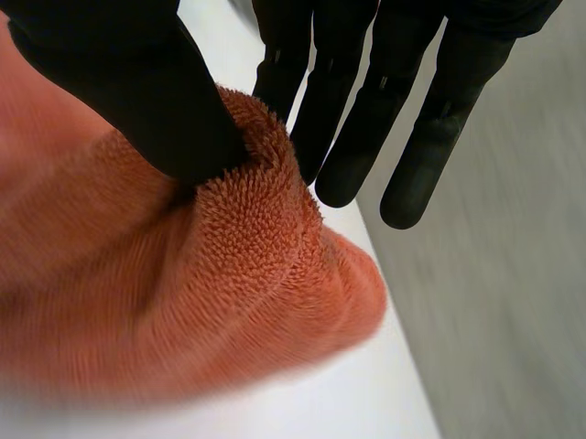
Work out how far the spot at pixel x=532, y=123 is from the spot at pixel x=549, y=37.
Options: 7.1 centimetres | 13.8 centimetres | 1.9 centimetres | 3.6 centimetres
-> 13.8 centimetres
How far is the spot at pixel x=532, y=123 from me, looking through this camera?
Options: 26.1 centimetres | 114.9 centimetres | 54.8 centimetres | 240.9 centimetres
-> 54.8 centimetres
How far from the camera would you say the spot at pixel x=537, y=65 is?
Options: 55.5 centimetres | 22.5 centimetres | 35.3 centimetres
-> 55.5 centimetres
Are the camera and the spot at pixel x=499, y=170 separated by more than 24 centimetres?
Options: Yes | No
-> Yes
